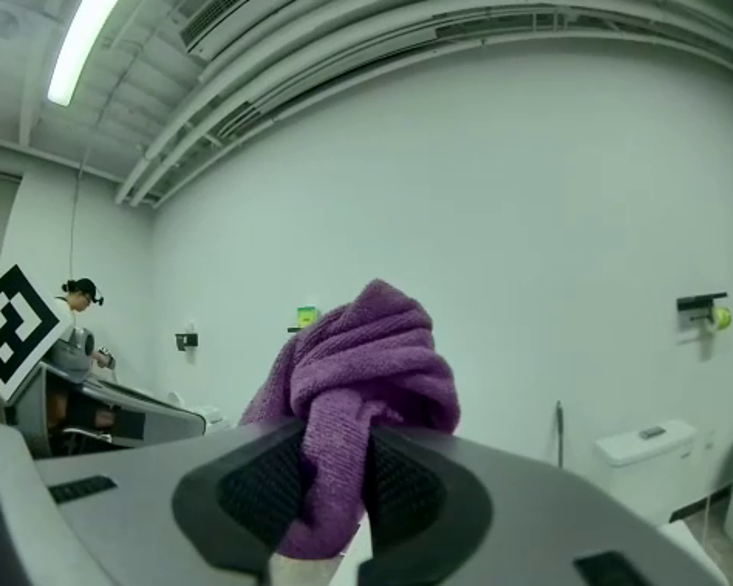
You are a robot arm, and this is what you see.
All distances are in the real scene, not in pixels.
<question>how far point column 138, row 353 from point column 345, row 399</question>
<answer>294 centimetres</answer>
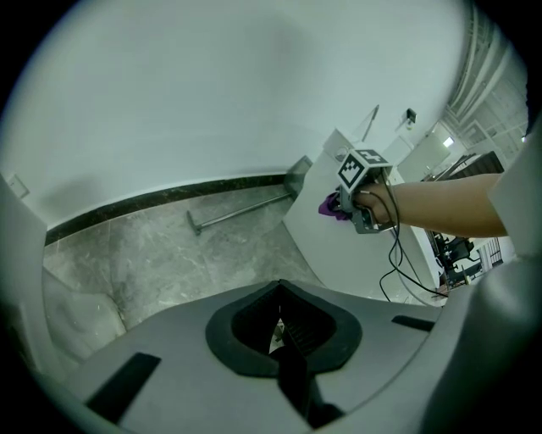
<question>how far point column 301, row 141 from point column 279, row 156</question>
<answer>15 centimetres</answer>
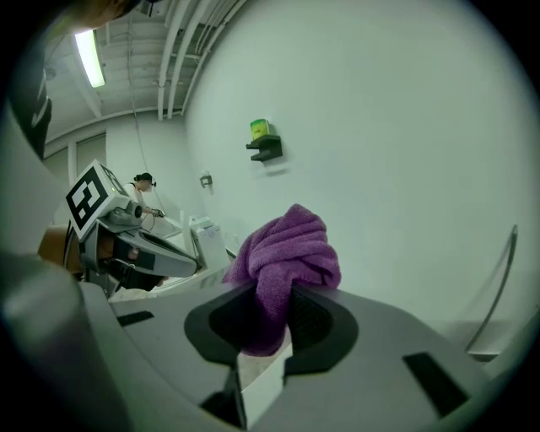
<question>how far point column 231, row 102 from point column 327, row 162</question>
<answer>88 centimetres</answer>
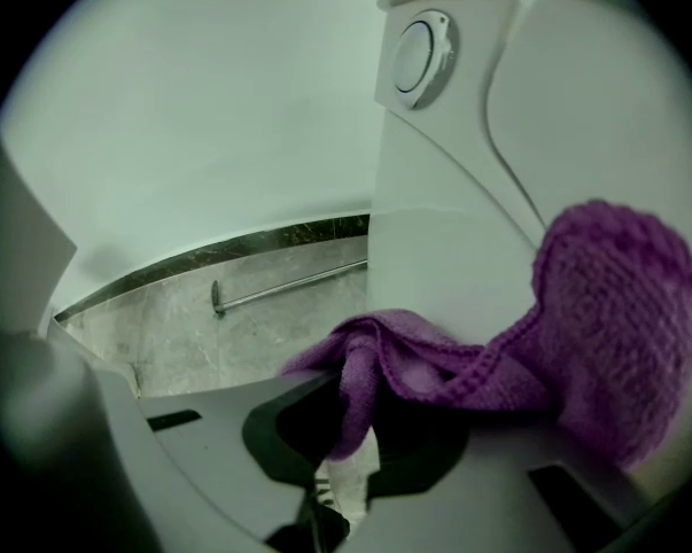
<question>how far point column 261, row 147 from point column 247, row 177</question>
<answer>8 centimetres</answer>
